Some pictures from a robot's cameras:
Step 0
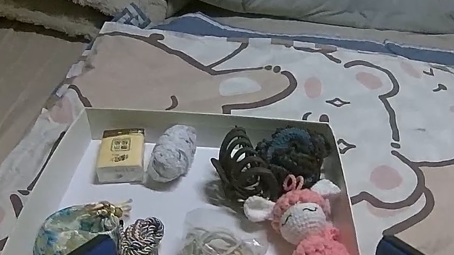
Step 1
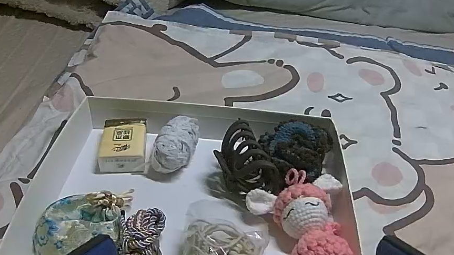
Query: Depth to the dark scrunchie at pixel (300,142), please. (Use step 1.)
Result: From where the picture was taken, the dark scrunchie at pixel (300,142) is about 43.2 centimetres away.
